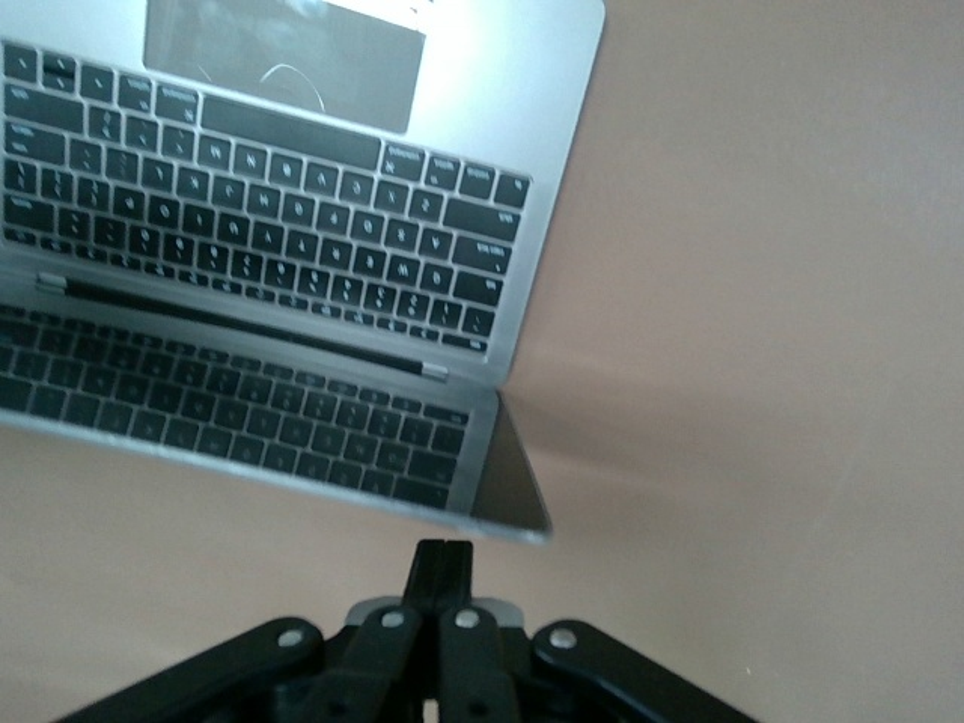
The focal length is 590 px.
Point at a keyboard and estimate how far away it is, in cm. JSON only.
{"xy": [139, 173], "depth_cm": 30.7}
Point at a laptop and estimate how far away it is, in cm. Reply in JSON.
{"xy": [276, 211], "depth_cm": 31.2}
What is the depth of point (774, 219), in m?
0.325
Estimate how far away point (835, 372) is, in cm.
35.2
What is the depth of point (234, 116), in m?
0.299
